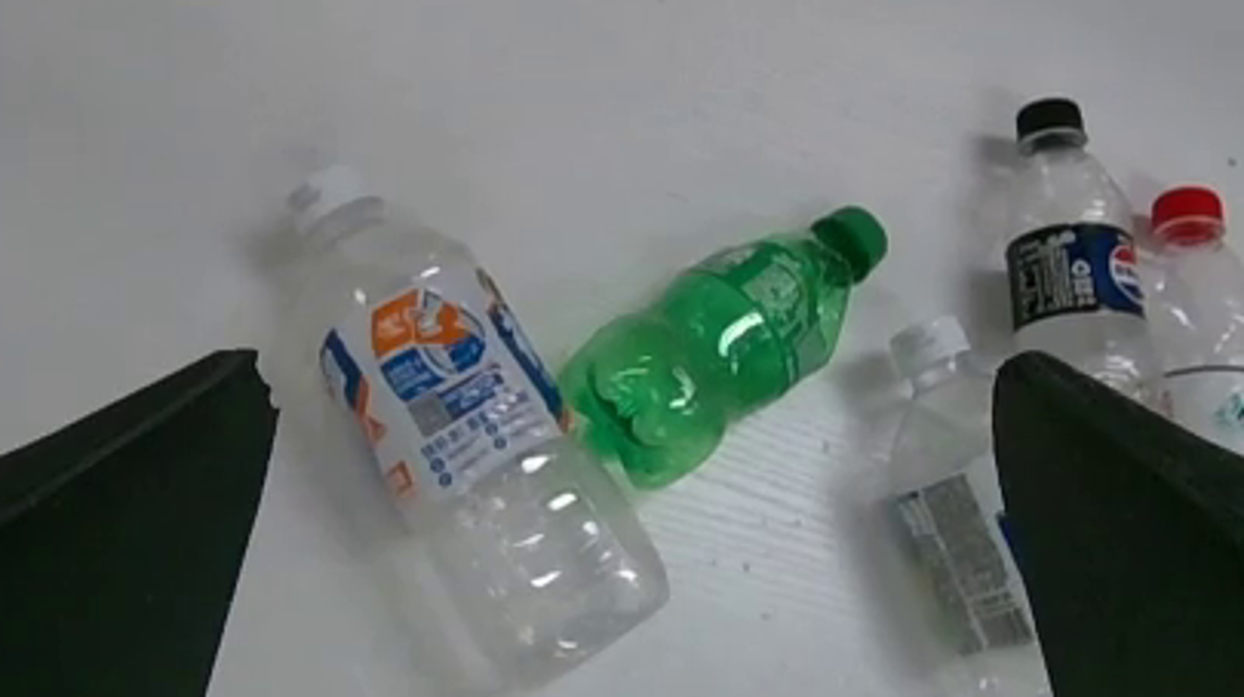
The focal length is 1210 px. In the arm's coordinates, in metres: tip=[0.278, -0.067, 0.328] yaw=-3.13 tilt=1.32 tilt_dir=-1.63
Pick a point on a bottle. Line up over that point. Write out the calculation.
Bottle: at (751, 317)
Spot straight below the gripper: (402, 636)
Gap right in the picture ≈ 0.113 m
Gap up in the picture ≈ 0.112 m
Picture right, in the arm's axes = (cos(yaw), sin(yaw)) = (cos(-3.13), sin(-3.13)) = (-1.000, -0.012)
Picture up, in the arm's axes = (-sin(yaw), cos(yaw)) = (0.012, -1.000)
Move = gap right × picture right + gap up × picture up = 0.113 × (-1.000, -0.012) + 0.112 × (0.012, -1.000) = (-0.112, -0.113) m
New position = tip + move = (0.278, -0.067) + (-0.112, -0.113) = (0.166, -0.180) m
Distance to move = √((-0.112)² + (-0.113)²) = 0.159 m
Lined up already (within 0.02 m)? 0.159 ≥ 0.02, so no
